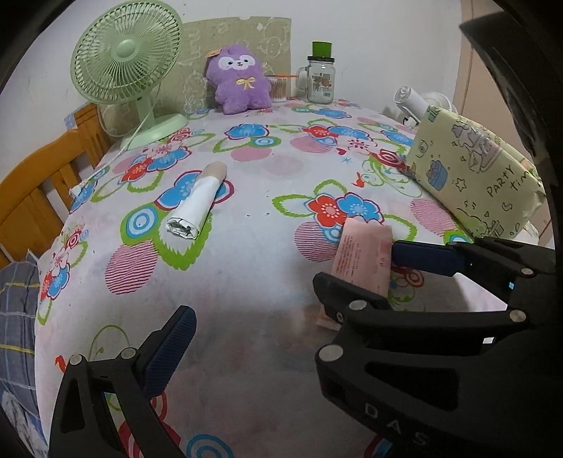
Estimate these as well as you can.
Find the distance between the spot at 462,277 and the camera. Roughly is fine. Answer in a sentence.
The depth of the spot at 462,277 is 5 inches.

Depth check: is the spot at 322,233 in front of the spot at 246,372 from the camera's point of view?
No

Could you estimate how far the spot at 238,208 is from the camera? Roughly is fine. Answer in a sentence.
The spot at 238,208 is at a depth of 8 inches.

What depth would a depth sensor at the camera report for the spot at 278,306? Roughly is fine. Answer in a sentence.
Judging by eye, the spot at 278,306 is 5 inches from the camera.

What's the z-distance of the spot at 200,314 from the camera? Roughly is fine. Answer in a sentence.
The spot at 200,314 has a depth from the camera of 5 inches.

